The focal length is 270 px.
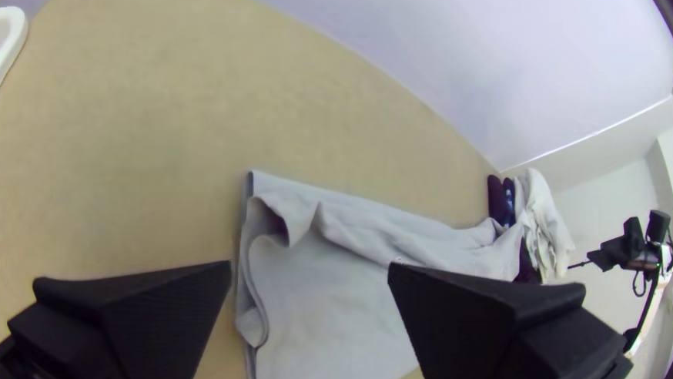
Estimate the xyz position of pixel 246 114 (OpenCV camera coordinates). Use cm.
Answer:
(-7.2, -6.3, 20.3)

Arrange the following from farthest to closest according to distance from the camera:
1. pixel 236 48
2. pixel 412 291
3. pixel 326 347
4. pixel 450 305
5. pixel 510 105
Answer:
1. pixel 510 105
2. pixel 236 48
3. pixel 326 347
4. pixel 412 291
5. pixel 450 305

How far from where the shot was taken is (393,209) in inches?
10.81

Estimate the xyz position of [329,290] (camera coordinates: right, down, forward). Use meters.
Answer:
(-0.004, 0.076, 0.190)

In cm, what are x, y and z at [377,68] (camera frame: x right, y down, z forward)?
(7.0, -19.6, 39.8)

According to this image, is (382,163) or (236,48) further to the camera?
(382,163)

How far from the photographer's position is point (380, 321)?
0.709 ft

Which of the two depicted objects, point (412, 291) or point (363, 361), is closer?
point (412, 291)

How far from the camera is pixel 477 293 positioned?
0.186ft

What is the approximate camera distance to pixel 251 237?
0.167m

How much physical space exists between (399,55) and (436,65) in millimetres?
101

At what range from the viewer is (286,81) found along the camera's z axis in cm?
24.6

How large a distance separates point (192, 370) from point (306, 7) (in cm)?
49.7

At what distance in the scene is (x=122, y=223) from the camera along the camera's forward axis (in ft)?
0.386

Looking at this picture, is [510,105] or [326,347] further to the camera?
[510,105]

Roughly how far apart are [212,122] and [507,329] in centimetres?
20.6

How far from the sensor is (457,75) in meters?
0.564

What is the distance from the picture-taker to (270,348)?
0.155 m

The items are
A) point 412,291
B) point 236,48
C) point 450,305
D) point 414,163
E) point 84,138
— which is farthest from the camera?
point 414,163

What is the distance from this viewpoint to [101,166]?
0.115 meters

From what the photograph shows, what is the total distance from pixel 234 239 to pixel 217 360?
0.083 m

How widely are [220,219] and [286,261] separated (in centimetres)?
5.4

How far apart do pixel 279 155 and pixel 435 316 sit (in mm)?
175
